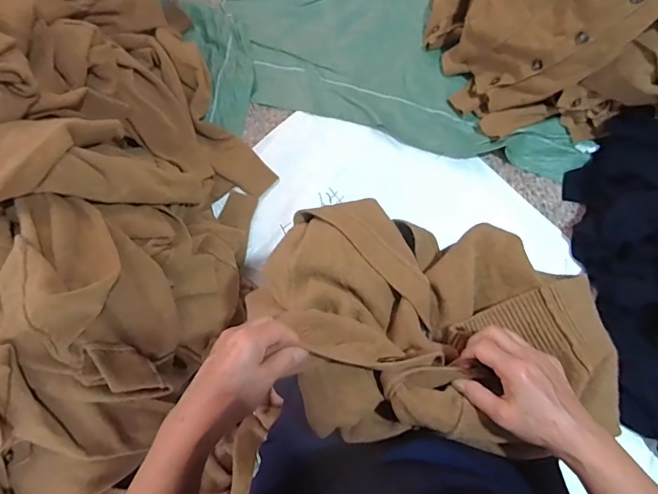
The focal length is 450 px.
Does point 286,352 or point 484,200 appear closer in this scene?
point 286,352

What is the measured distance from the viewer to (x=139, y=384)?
2.275ft

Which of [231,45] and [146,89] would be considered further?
[231,45]

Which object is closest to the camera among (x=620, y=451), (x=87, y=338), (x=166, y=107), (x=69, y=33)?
(x=620, y=451)

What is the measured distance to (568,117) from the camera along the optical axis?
1.06 metres

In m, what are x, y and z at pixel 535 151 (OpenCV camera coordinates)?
(0.494, -0.229, 1.070)

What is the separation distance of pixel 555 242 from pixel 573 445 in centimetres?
70.3

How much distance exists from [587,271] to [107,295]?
932 mm

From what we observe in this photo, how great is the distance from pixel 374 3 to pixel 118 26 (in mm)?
634

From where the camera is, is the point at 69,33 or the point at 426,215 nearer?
the point at 69,33

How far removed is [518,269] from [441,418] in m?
0.20

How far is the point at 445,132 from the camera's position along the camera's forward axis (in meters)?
1.09

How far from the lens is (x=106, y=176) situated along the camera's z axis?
0.76m

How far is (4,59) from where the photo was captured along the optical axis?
69.8cm

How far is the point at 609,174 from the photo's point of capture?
0.94m

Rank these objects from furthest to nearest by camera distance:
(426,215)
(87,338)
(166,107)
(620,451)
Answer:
(426,215)
(166,107)
(87,338)
(620,451)

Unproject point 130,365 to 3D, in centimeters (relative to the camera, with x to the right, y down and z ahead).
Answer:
(-30.3, 18.2, 68.5)

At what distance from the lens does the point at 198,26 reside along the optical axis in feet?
3.82

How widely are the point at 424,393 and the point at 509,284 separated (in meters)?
0.18

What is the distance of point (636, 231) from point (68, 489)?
3.683 feet

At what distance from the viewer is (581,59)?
0.90 m

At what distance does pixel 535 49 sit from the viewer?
3.115 ft

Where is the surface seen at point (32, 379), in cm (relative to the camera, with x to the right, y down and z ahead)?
(-41.4, 18.5, 62.7)
